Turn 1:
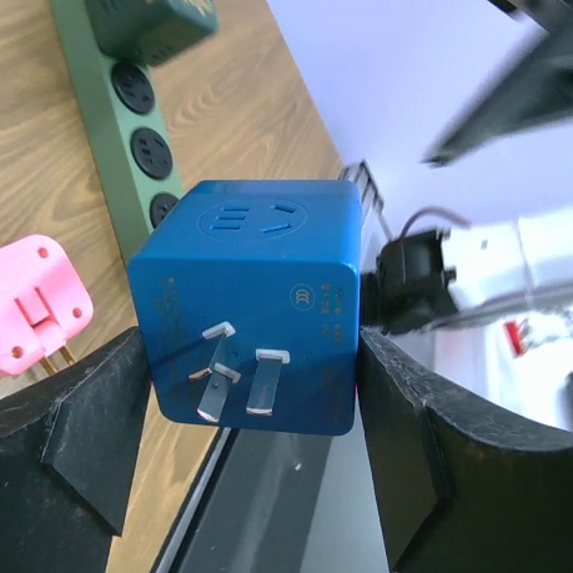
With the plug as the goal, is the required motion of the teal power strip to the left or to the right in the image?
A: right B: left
A: right
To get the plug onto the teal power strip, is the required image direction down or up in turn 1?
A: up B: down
A: up
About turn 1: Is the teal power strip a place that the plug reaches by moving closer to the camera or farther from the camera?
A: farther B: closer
A: farther
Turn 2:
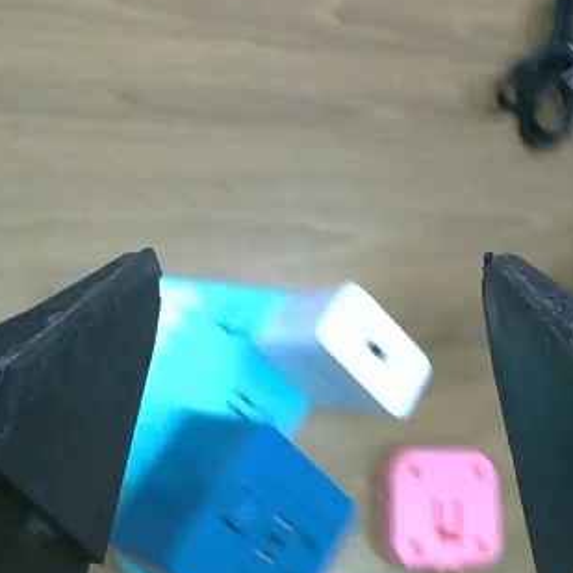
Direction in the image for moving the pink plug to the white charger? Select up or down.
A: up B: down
A: up
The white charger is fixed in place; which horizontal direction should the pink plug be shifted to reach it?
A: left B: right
A: left
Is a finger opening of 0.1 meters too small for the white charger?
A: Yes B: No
B: No
